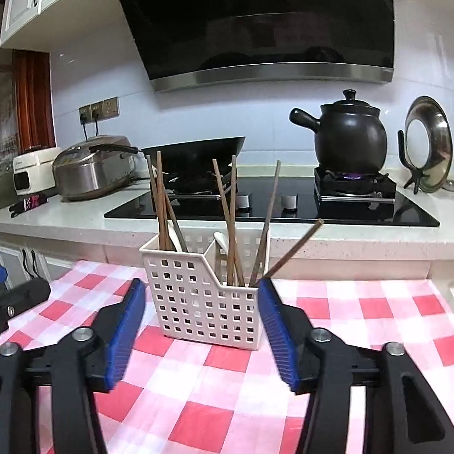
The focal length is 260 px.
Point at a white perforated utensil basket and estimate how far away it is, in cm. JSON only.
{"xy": [197, 308], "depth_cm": 31.4}
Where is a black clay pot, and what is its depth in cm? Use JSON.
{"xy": [350, 140], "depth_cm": 53.4}
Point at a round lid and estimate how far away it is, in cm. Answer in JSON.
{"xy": [350, 104], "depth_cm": 52.6}
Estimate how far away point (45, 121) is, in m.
1.21
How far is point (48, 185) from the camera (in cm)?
102.8
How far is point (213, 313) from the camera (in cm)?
30.9
